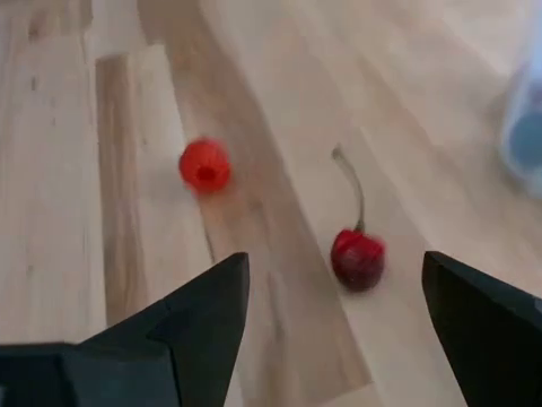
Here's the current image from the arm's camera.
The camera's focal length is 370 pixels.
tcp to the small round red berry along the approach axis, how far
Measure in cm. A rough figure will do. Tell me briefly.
Around 6 cm to go.
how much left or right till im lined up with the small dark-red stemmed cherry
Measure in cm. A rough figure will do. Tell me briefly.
I'd say 1 cm to the right.
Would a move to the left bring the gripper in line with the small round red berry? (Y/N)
Y
